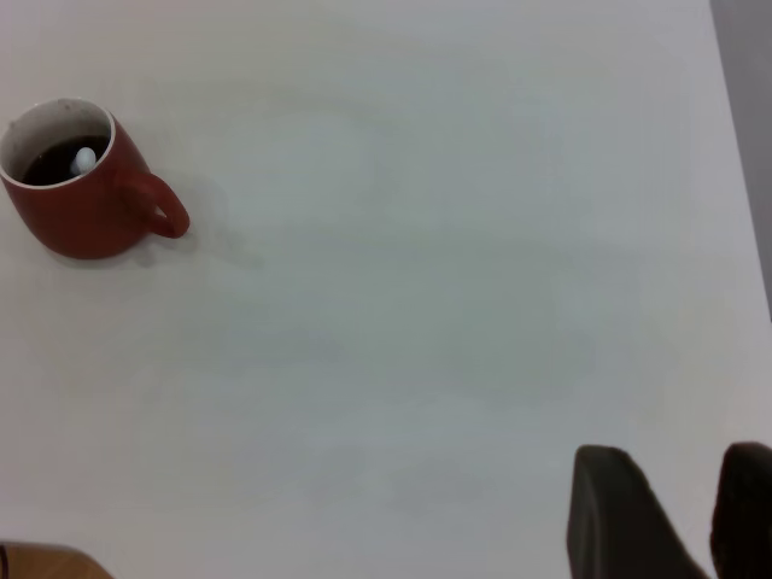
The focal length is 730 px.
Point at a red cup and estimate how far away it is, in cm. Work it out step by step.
Location: (74, 182)
Edge pixels: (32, 230), (137, 147)
Apparent span = sqrt((137 - 32)^2 + (230 - 147)^2) = 134 px
Physical span: about 9.7 cm
Distance from the camera = focal length * physical span / apparent span = 730 * 9.7 / 134 = 52.8 cm
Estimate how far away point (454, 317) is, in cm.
53.2
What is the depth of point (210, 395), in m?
0.503
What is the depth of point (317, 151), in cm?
60.6
